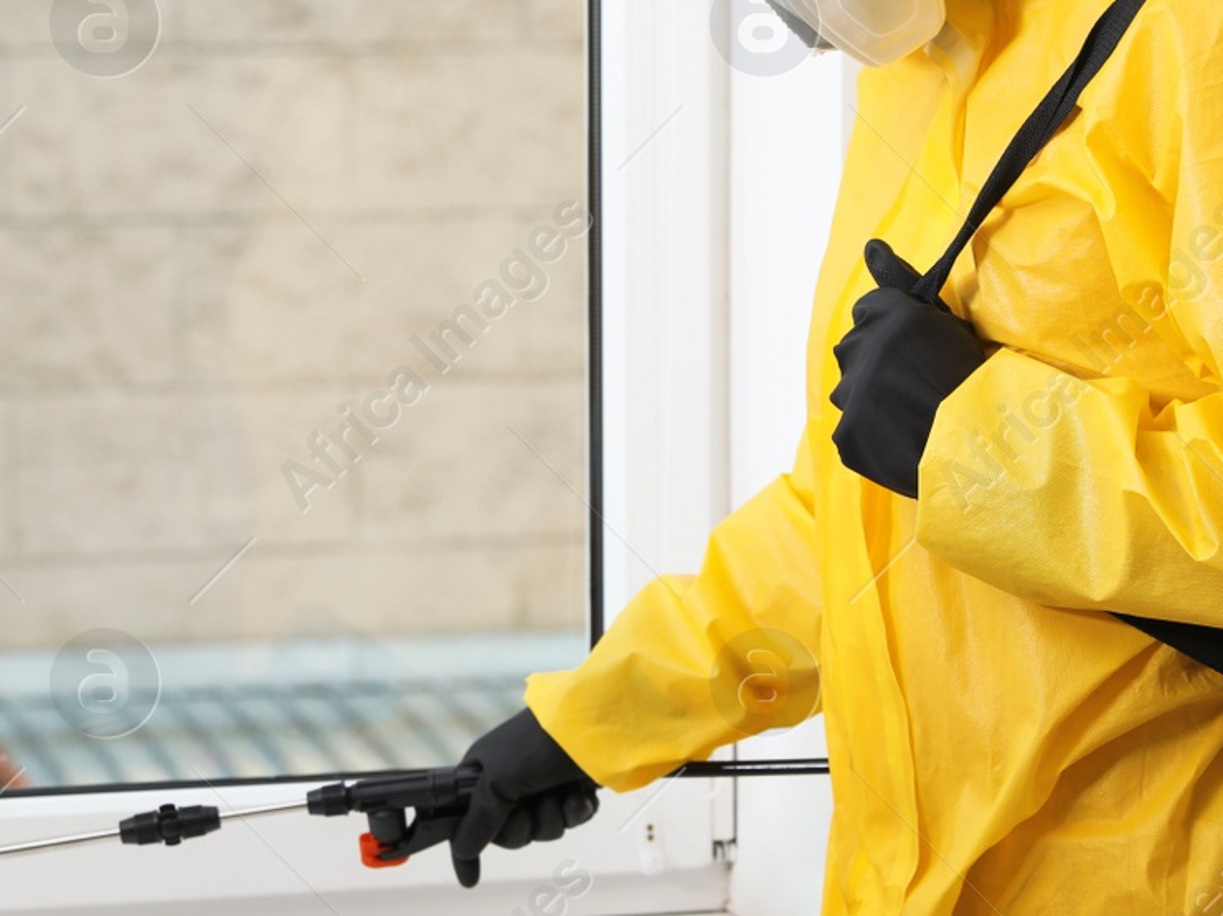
Seen from the camera, the sprayer wand located at (377, 799) lies at a depth of 1.43 m.
Comparing the black glove located at (897, 375) with the surface at (405, 515), the nearer to the camera is the black glove located at (897, 375).
The distance of the black glove located at (897, 375) from the sprayer wand located at (377, 799) is about 0.48 m.
For the surface at (329, 462) versus the surface at (1038, 849), the deeper object is the surface at (329, 462).
In camera coordinates, the surface at (1205, 182) has a depth of 1.09 m.
The straight-line distance between the surface at (1038, 849) and the surface at (1205, 182) is 0.38 m.
